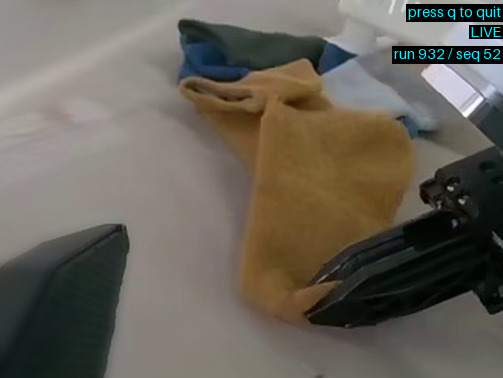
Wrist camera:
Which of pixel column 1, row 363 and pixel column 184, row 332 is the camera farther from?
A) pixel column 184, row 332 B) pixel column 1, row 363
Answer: A
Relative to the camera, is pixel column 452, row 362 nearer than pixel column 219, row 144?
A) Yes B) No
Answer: A
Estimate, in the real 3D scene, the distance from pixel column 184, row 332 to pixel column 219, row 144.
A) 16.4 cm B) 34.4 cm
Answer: A
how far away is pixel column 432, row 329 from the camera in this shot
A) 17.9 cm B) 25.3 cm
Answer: B
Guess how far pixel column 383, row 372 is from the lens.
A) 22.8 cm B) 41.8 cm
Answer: A
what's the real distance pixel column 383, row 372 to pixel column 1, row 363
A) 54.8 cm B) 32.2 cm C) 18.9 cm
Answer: C
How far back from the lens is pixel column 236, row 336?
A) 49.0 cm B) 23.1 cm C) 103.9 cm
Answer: B
